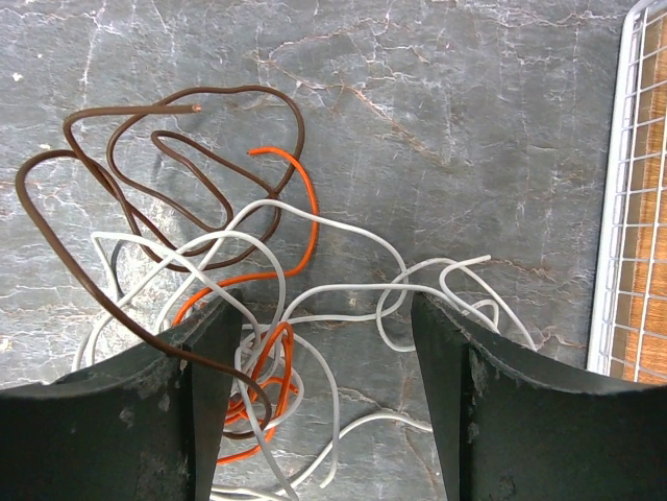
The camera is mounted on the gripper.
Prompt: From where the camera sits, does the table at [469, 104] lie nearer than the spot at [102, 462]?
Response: no

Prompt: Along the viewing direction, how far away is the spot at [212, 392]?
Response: 11.1 centimeters

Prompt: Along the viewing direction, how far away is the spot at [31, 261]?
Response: 14.6 centimeters

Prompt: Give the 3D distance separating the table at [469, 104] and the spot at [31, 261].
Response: 17.4 centimeters

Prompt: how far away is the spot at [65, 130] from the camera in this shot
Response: 14.5 centimeters

